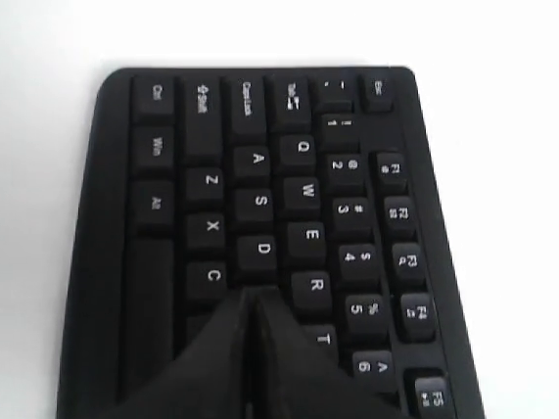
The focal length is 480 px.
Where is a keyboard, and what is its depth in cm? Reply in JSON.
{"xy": [233, 178], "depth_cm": 19.0}
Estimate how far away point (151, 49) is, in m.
0.229
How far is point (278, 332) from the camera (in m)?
0.093
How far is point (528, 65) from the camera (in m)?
0.251
